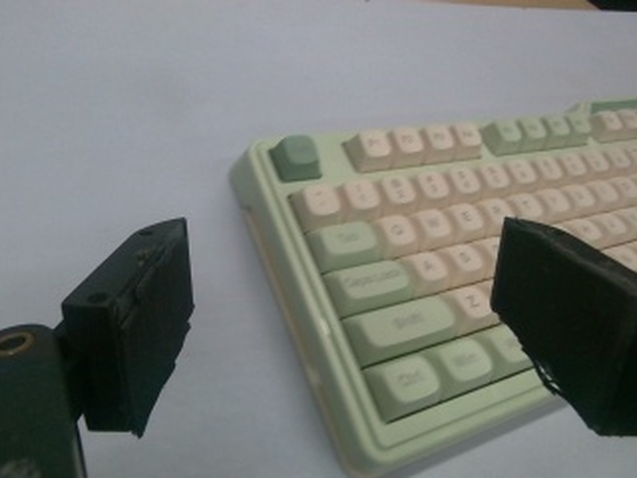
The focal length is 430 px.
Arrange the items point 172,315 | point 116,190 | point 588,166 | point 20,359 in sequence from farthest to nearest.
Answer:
1. point 588,166
2. point 116,190
3. point 172,315
4. point 20,359

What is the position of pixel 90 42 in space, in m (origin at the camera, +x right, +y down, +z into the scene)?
(-0.142, -0.122, 0.261)

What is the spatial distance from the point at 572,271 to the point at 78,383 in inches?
3.34

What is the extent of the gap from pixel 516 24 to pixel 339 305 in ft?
1.365

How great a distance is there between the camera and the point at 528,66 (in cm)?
38.5

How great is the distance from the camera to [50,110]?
218 mm

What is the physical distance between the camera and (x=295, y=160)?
18.2 centimetres

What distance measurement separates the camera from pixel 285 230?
0.568ft

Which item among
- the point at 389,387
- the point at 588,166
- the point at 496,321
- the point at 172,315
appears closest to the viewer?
the point at 172,315

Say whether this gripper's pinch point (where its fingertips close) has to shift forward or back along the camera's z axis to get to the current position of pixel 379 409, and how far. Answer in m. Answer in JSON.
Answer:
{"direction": "forward", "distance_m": 0.028}

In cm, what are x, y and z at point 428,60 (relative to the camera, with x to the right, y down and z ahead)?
(8.8, -14.3, 34.9)

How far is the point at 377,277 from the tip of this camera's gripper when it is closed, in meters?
0.055

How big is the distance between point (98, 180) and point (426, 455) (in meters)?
0.182

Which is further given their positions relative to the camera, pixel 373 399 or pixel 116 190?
pixel 116 190

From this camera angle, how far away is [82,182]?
0.196 meters

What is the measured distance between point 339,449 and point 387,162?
124 mm

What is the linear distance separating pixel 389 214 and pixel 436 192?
0.026 m

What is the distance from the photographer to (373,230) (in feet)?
0.592

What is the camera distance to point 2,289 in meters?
0.157

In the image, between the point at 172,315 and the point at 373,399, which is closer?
the point at 172,315

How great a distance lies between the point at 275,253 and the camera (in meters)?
0.177

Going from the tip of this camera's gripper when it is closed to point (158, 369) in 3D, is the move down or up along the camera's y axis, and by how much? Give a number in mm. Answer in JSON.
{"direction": "down", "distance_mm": 22}

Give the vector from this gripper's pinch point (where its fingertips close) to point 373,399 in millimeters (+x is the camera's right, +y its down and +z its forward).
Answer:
(13, 50, 30)

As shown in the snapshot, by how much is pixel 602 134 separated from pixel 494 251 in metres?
0.143

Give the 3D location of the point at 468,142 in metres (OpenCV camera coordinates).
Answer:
(0.076, -0.049, 0.221)

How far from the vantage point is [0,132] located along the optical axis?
202 millimetres

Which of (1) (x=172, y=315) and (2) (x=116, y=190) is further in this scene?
(2) (x=116, y=190)
